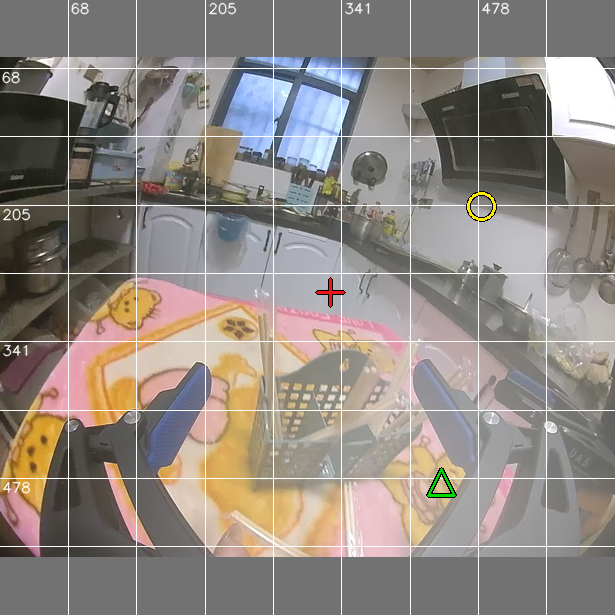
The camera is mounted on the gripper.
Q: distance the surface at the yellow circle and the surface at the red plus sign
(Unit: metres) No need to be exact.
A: 1.07 m
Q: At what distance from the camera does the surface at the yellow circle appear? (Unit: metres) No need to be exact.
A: 1.07 m
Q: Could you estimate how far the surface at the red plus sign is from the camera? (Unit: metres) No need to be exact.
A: 1.53 m
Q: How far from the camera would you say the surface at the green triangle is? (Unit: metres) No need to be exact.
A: 0.27 m
